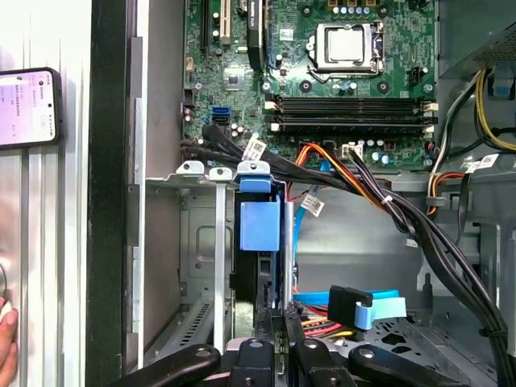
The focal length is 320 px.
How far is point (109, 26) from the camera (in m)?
0.16
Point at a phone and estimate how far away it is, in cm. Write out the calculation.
Pixel: (31, 109)
Endpoints: (31, 68), (31, 145)
Apparent size = 145 - 68 = 77 px
Physical size ≈ 7.9 cm
Distance from the camera = focal length × physical size / apparent size = 320 × 7.9 / 77 = 32.8 cm
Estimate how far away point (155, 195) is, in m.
0.25
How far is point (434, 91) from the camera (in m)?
0.31
